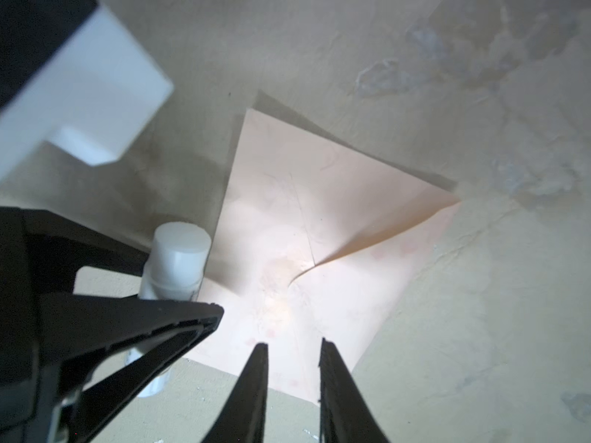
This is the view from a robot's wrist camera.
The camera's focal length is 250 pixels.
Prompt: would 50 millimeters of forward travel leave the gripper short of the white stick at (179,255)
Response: no

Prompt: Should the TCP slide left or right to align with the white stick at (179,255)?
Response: left

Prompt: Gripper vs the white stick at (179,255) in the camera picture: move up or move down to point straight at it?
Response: up

